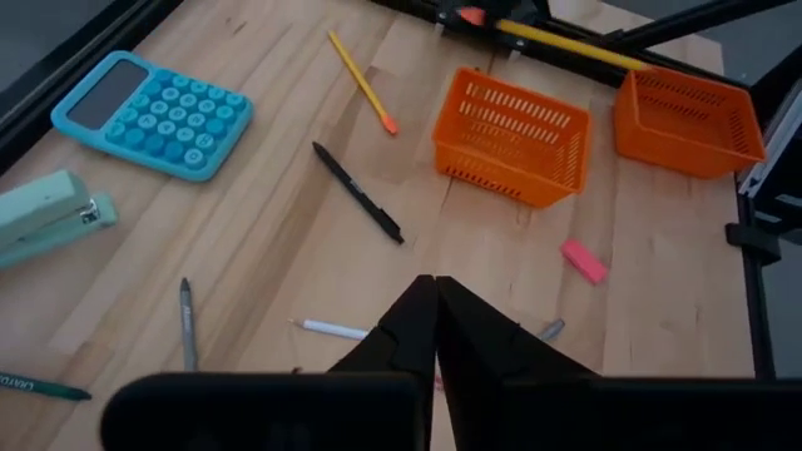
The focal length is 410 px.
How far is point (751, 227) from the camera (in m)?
0.467
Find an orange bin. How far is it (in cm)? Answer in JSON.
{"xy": [510, 138], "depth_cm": 47.6}
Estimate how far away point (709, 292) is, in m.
0.421
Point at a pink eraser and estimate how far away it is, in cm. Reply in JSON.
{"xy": [580, 257], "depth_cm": 41.1}
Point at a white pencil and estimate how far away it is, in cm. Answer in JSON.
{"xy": [316, 326], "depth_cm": 34.2}
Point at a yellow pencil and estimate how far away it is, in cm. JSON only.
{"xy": [385, 118], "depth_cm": 45.4}
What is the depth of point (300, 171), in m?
0.413
